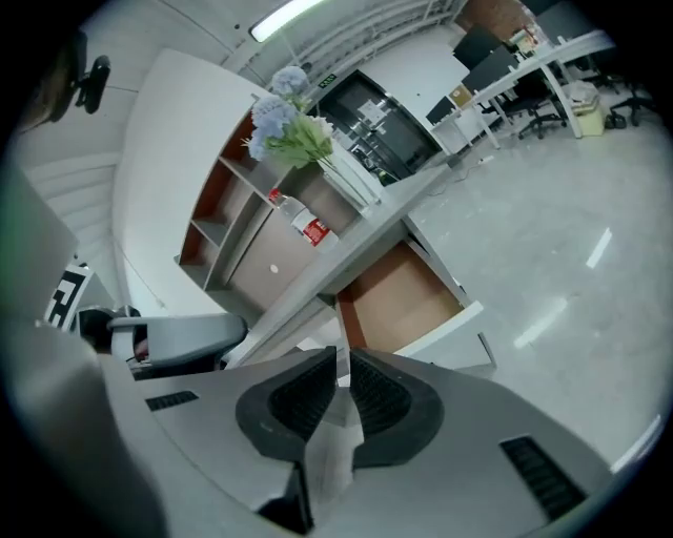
[request] Does the point at <284, 231> sit beyond the 310 millimetres mark from the camera? Reply YES or NO.
[reply] YES
[request] Next: the point at <317, 144> or the point at <238, 313>, which is closer to the camera?
[reply] It's the point at <317, 144>.
[request] Which of the point at <401, 351> and the point at <211, 205> is at the front, depth-wise?
[reply] The point at <401, 351> is closer to the camera.
[request] How far off is the point at <408, 129> from whoever took this picture?
[reply] 2356 millimetres.
[request] Determine the distance from the point at <364, 182> to the point at <211, 205>.
[reply] Somewhere around 730 millimetres.
[request] Camera-to-point at <364, 182> range?
[reply] The camera is 314 millimetres from the point at <364, 182>.
[request] how far is the point at <238, 313> from the point at <401, 351> in real life
[reply] Looks like 876 millimetres.
[request] If I drew a straight line from the point at <284, 231> to the point at <408, 129>, how long would it be?
[reply] About 3473 millimetres, straight-line.
